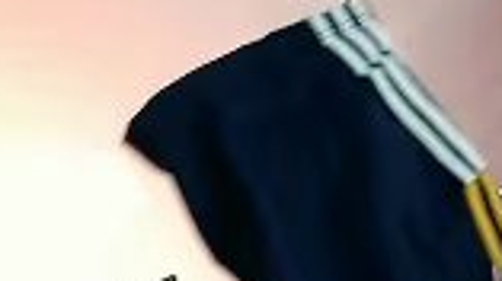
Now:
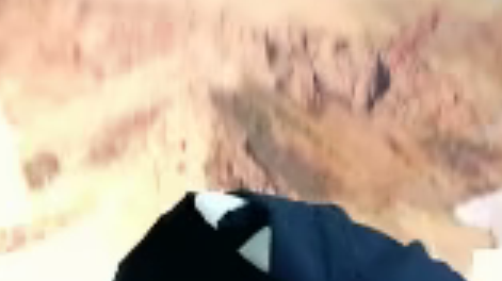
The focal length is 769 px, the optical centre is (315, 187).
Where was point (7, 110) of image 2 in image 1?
out of view
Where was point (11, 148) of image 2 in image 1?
out of view
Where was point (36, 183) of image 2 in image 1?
out of view
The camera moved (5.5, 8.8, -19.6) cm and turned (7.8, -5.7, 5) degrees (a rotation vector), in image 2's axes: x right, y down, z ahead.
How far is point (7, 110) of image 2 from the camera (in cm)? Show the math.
Match in image 1: out of view, so can't triangulate
Estimated depth ≈ 61.0 cm
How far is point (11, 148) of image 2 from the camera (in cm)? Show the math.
Match in image 1: out of view, so can't triangulate
Estimated depth ≈ 59.7 cm
